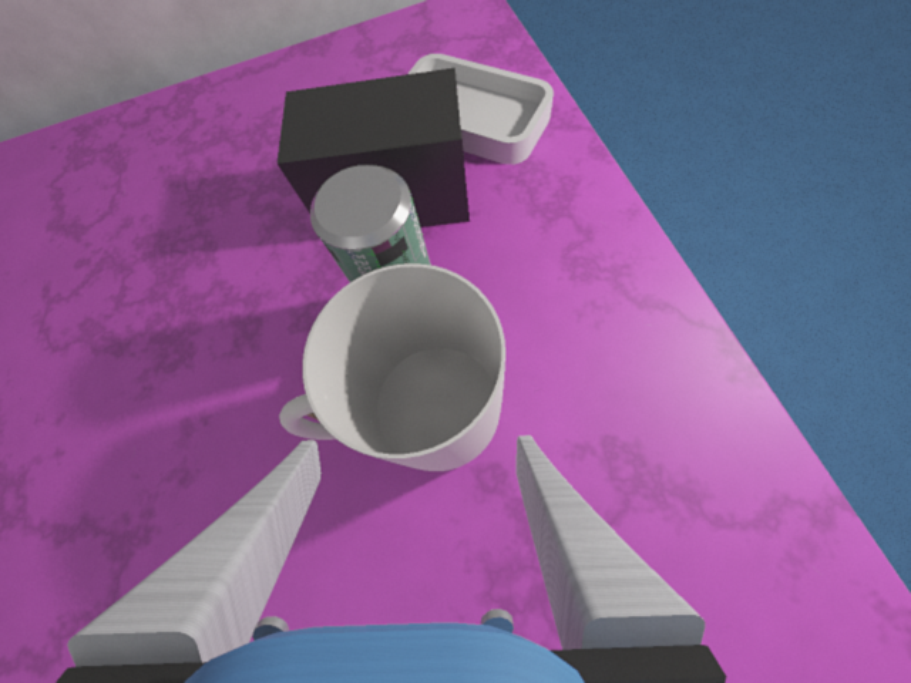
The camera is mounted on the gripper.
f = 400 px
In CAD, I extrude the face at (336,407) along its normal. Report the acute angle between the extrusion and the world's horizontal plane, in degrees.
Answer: 0
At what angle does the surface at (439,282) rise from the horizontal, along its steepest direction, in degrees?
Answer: 90
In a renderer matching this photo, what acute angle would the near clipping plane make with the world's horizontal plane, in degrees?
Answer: 22
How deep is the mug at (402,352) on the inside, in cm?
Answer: 11
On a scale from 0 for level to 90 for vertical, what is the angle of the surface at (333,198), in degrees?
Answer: 0
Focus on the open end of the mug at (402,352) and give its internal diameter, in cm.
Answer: 9
